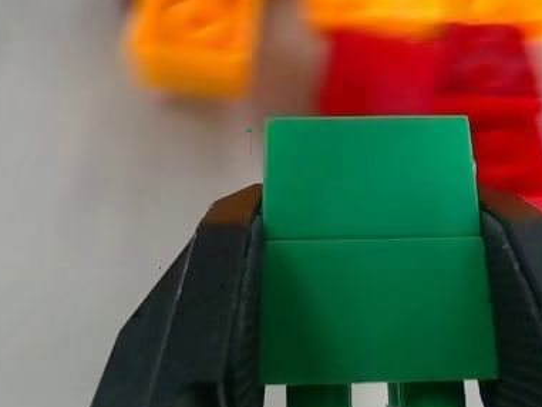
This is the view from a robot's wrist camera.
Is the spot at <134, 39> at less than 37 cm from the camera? yep
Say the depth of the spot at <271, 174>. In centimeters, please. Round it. about 9 cm
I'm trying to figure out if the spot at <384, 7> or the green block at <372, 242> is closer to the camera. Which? the green block at <372, 242>
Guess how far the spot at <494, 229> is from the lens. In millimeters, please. about 75 mm
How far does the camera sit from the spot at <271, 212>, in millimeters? about 84 mm
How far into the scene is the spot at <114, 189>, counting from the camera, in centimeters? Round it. about 16 cm
